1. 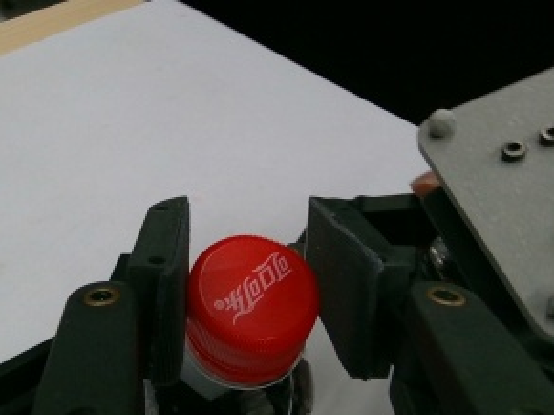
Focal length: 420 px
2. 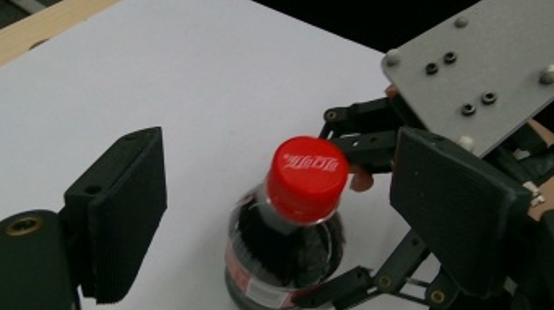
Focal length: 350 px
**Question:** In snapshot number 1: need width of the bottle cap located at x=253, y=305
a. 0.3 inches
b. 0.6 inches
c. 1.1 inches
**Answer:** c.

